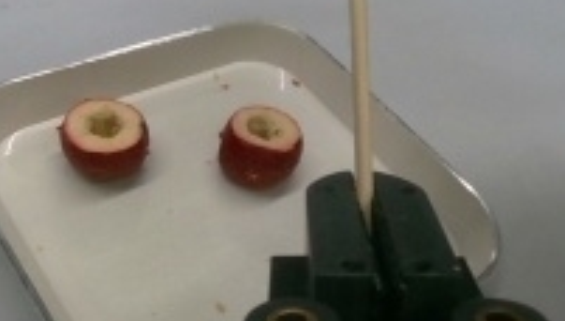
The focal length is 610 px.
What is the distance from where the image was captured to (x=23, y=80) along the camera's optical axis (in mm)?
219

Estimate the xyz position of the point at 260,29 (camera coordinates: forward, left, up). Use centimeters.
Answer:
(27.2, 1.0, 5.7)

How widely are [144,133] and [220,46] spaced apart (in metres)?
0.070

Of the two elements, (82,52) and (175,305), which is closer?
(175,305)

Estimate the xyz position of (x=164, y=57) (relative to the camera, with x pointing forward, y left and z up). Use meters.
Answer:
(0.252, 0.048, 0.042)

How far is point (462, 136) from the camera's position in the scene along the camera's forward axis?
0.913ft

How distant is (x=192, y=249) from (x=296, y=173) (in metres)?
0.055

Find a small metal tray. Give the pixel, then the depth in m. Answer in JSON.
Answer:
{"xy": [26, 274], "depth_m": 0.169}

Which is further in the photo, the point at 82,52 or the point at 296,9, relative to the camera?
the point at 296,9

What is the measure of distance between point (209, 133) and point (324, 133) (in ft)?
0.159

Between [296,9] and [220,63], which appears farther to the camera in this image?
[296,9]

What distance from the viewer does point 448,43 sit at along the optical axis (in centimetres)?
32.9

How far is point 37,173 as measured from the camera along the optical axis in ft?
0.699

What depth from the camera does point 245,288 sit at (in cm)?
19.8

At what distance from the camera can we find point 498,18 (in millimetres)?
359

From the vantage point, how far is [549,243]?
0.243 m

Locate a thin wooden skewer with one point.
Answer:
(355, 21)

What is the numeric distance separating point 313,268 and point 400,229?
0.049 ft

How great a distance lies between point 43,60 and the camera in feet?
0.840
